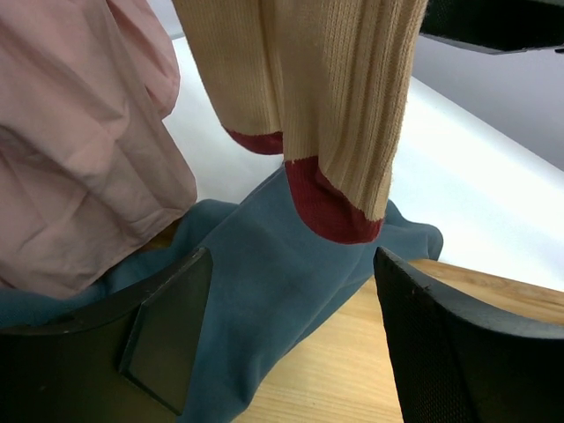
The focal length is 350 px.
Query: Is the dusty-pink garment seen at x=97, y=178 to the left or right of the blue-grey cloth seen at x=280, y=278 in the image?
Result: Left
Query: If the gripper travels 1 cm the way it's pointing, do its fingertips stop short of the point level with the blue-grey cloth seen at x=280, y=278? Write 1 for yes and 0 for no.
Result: 1
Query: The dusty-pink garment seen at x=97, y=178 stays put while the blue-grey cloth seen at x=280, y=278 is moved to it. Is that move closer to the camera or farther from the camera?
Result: Closer
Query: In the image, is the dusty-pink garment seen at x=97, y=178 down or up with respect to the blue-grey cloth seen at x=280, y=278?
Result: Up
